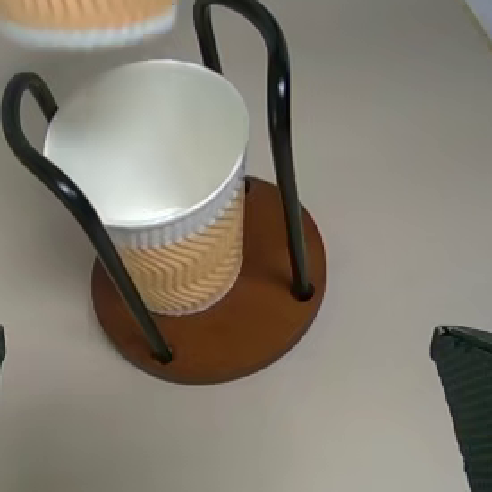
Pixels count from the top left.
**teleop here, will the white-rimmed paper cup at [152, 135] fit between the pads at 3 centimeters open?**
no

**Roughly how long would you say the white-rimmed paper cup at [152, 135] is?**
9.1 centimeters

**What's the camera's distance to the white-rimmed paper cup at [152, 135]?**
24.8 centimeters

